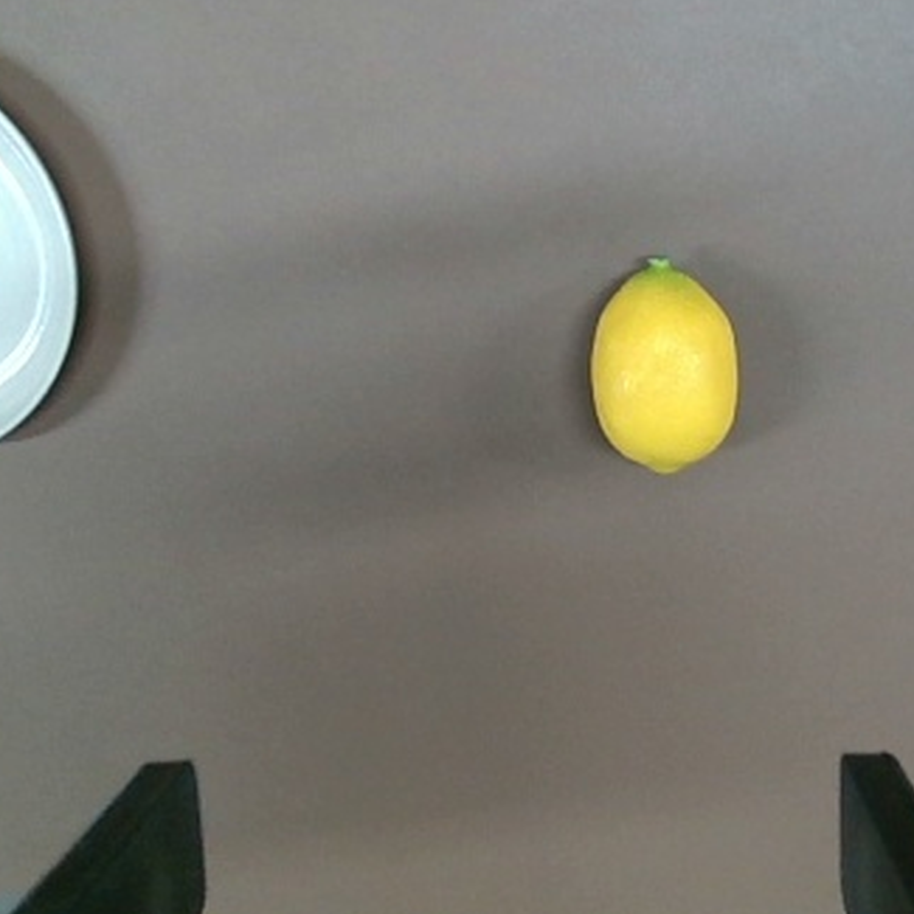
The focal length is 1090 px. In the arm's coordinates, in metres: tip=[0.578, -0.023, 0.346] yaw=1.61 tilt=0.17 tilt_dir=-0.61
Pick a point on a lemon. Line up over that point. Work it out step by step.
Lemon: at (665, 369)
Going straight down, the gripper lands at: (634, 344)
Gap right in the picture ≈ 0.013 m
Gap up in the picture ≈ -0.009 m
Picture right, in the arm's axes = (cos(yaw), sin(yaw)) = (cos(1.61), sin(1.61)) = (-0.039, 0.999)
Picture up, in the arm's axes = (-sin(yaw), cos(yaw)) = (-0.999, -0.039)
Move = gap right × picture right + gap up × picture up = 0.013 × (-0.039, 0.999) + (-0.009) × (-0.999, -0.039) = (0.008, 0.013) m
New position = tip + move = (0.578, -0.023) + (0.008, 0.013) = (0.586, -0.010) m
Length of the move = √(0.008² + 0.013²) = 0.015 m
Already lined up (within 0.02 m)? 0.015 < 0.02, so yes
